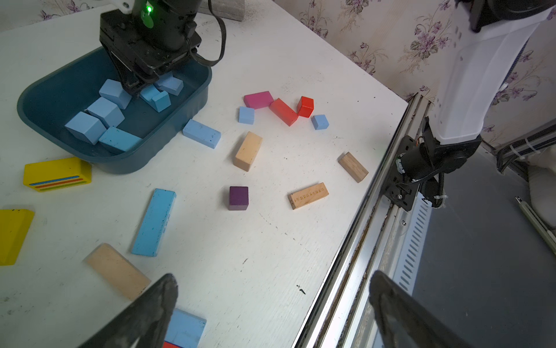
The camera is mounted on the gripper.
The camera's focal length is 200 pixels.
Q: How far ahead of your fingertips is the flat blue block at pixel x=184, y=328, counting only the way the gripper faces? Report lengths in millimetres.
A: About 68 mm
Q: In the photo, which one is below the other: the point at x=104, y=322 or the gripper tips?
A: The point at x=104, y=322
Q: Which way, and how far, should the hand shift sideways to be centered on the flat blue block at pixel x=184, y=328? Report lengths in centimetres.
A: Left 10.9 cm
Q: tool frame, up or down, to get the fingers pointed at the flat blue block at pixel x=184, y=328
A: Down
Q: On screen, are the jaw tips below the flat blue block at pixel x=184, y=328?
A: No
